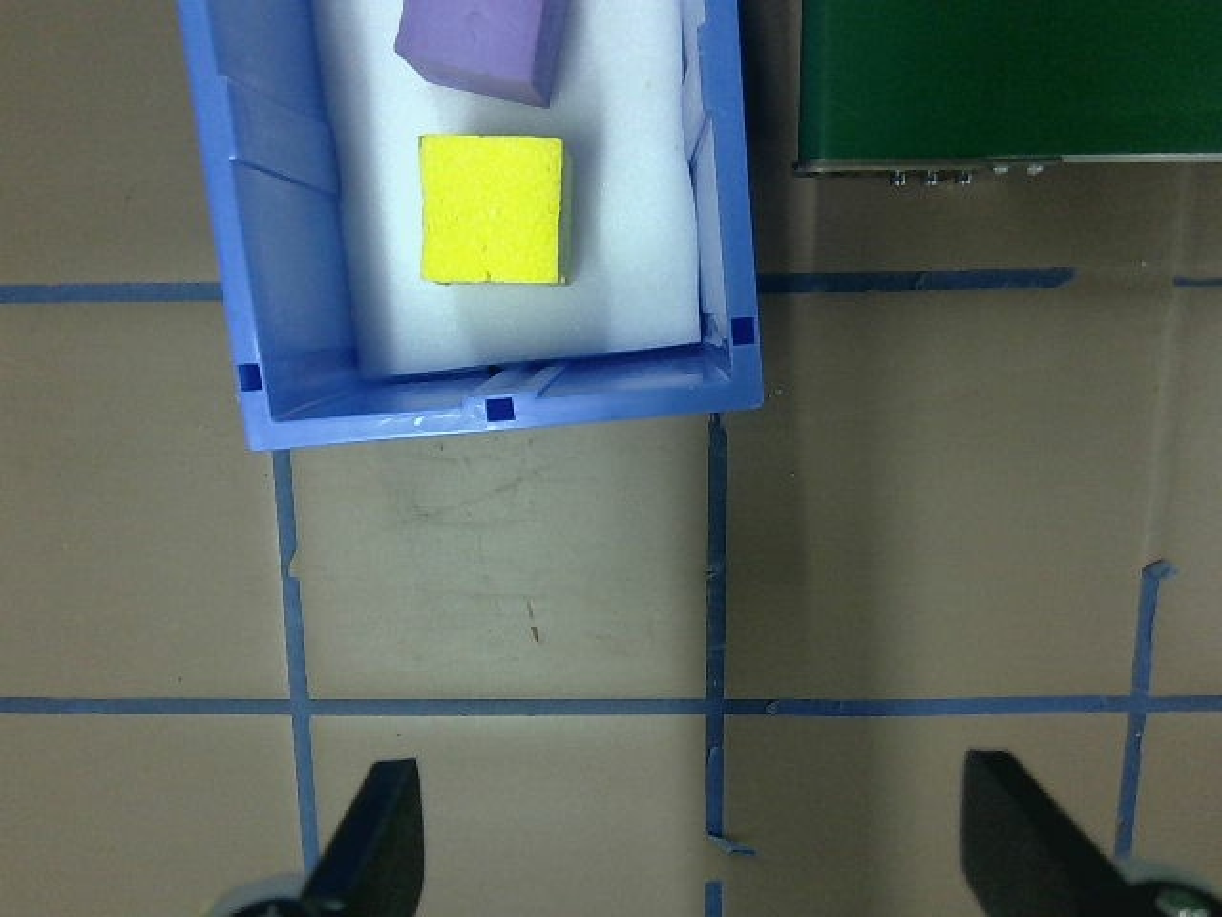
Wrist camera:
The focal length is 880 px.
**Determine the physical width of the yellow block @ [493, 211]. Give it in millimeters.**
62 mm

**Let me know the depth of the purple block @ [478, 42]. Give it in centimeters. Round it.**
39 cm

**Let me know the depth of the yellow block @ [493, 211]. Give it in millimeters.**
394 mm

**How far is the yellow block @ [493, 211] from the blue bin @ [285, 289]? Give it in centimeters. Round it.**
10 cm

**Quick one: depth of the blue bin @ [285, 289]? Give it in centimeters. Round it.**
38 cm

